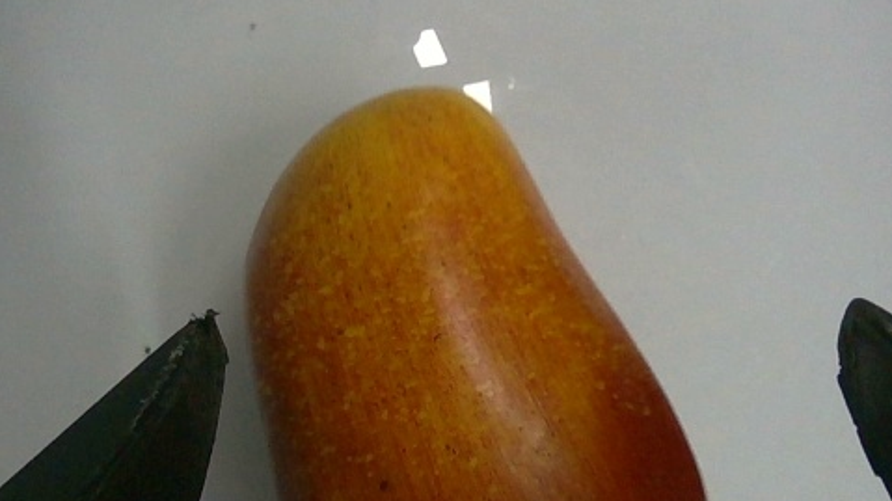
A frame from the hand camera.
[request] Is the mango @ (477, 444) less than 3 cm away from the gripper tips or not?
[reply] yes
